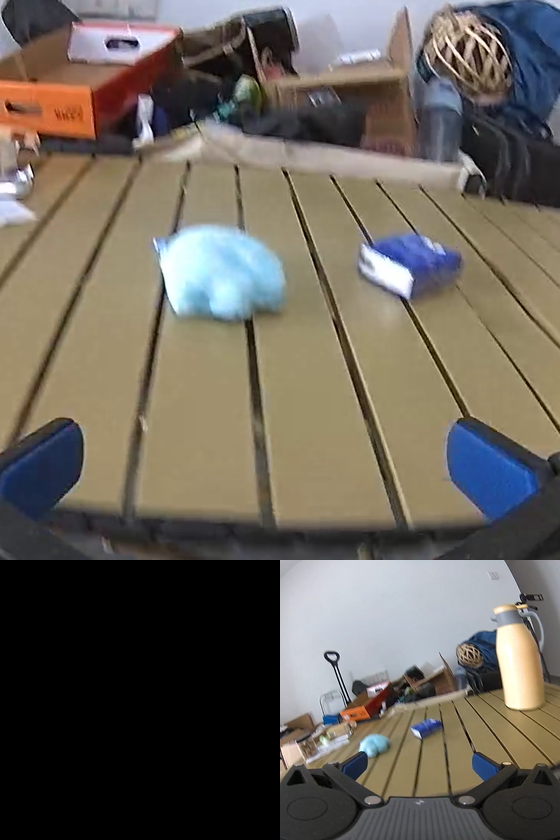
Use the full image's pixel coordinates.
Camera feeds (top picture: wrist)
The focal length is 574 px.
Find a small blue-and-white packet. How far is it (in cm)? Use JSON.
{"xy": [411, 265], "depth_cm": 42.5}
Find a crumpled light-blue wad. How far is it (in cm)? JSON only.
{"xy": [223, 272], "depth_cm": 36.9}
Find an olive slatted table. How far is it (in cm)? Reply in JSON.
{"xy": [41, 353], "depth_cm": 31.6}
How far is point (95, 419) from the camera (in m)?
0.274
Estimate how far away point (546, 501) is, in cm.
7.8
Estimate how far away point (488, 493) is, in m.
0.113
